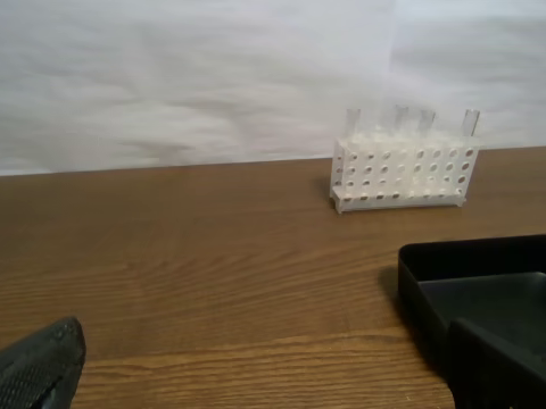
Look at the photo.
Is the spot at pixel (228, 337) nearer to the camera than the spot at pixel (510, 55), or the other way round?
The spot at pixel (228, 337).
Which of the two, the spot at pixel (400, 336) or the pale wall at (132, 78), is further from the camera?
The pale wall at (132, 78).
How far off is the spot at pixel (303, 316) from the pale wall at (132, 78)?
Roughly 43.8 centimeters.
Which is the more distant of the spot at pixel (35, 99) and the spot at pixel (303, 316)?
The spot at pixel (35, 99).
